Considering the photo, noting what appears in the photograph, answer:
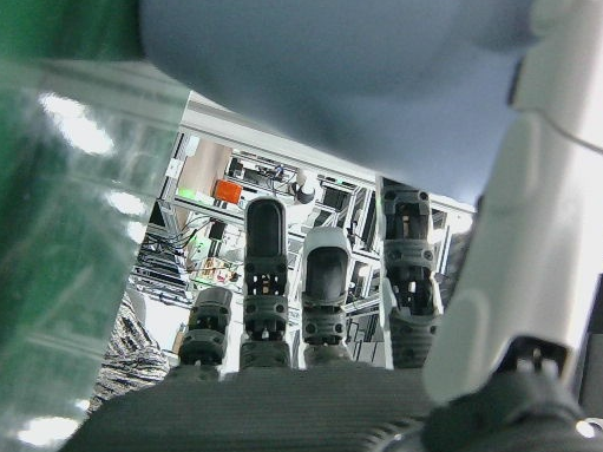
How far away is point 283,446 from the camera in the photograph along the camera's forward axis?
0.089 m

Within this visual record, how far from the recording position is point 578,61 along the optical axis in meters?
0.080

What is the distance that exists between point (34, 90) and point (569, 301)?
88 mm

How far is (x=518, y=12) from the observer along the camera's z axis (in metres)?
0.107

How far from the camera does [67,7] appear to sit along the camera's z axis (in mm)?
91

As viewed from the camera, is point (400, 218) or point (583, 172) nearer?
point (583, 172)

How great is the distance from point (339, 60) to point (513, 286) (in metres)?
0.064

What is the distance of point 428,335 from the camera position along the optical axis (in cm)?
19.3

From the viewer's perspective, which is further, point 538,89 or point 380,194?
point 380,194

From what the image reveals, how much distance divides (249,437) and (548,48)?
0.077m

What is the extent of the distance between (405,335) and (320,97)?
10.0 centimetres

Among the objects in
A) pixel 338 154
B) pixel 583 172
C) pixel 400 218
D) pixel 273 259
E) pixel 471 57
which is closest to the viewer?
pixel 583 172

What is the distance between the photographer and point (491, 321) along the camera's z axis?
7.8 cm

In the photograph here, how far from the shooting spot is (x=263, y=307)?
220 mm

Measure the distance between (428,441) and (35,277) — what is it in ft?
0.276

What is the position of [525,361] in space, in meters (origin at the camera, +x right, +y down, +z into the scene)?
(0.031, 0.019, 0.077)

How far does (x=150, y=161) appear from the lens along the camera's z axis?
0.195m

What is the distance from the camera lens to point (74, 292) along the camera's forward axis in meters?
0.148

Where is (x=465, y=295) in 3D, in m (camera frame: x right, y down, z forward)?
(0.024, 0.010, 0.082)

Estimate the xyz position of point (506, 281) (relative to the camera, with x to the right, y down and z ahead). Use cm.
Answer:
(2.9, 0.8, 7.8)

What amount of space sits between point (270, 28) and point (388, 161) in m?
0.042

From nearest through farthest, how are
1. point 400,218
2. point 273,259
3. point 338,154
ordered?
1. point 338,154
2. point 400,218
3. point 273,259

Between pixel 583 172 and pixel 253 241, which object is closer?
pixel 583 172
